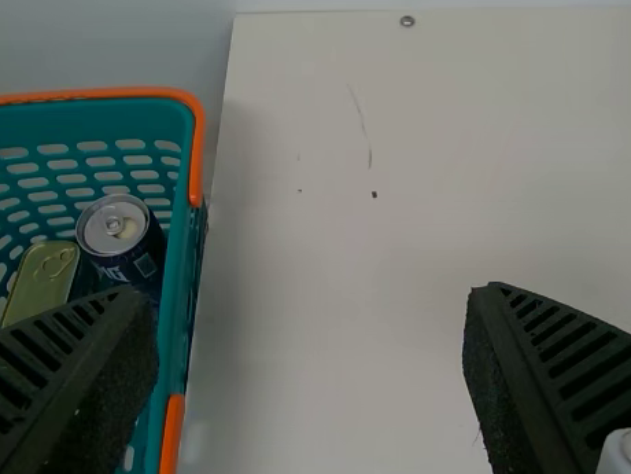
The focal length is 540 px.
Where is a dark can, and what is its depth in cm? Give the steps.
Position in the image: (118, 232)
Opposite edges: (97, 267), (158, 222)
Size in the image = √((158 − 97)² + (267 − 222)²) = 76 px
Actual size ≈ 5.3 cm
Depth = focal length × actual size ÷ size in the image = 540 × 5.3 ÷ 76 = 37.7 cm
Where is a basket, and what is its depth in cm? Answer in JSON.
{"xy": [6, 171], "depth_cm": 46.9}
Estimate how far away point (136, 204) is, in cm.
40.2
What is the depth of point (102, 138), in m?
0.450
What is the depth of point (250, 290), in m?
0.381
